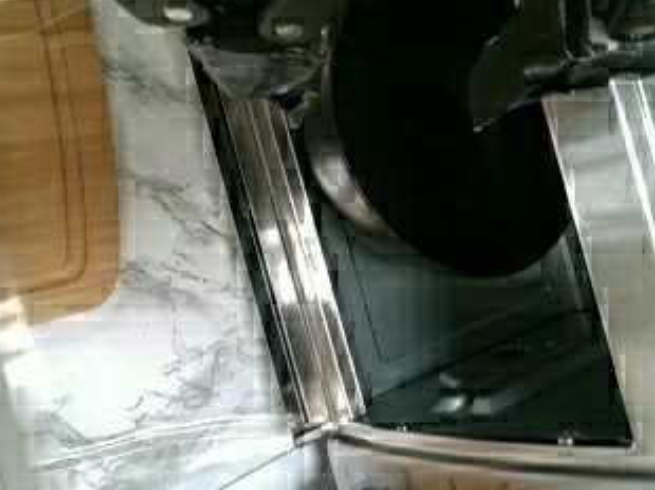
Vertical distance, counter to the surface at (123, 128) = 0 inches
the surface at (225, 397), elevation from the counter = 0 inches
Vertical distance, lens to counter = 13 inches
